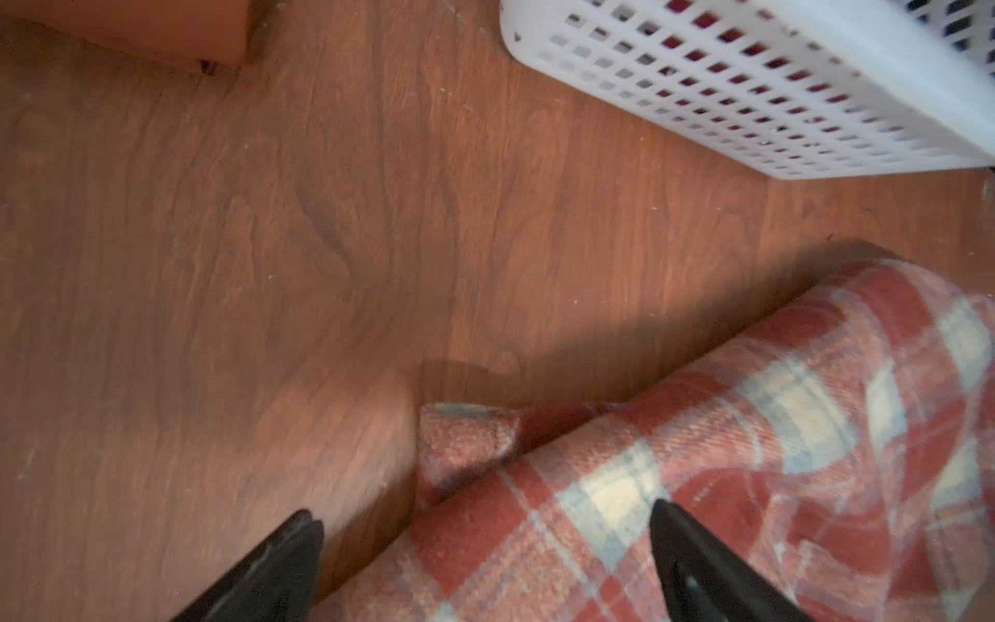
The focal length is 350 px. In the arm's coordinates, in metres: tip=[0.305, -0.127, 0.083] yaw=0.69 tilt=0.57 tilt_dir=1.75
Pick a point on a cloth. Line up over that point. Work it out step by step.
Cloth: at (816, 439)
Going straight down, the gripper lands at: (448, 435)
Error right in the image ≈ 0.177 m
Error up in the image ≈ -0.007 m
Image right, in the arm's axes = (cos(yaw), sin(yaw)) = (cos(0.69), sin(0.69)) = (0.771, 0.637)
Image up, in the arm's axes = (-sin(yaw), cos(yaw)) = (-0.637, 0.771)
Move = error right × image right + error up × image up = 0.177 × (0.771, 0.637) + (-0.007) × (-0.637, 0.771) = (0.141, 0.107) m
Goal = tip + move = (0.305, -0.127) + (0.141, 0.107) = (0.446, -0.020) m
Distance to move = √(0.141² + 0.107²) = 0.177 m
Lined up already (within 0.02 m)? 0.177 ≥ 0.02, so no
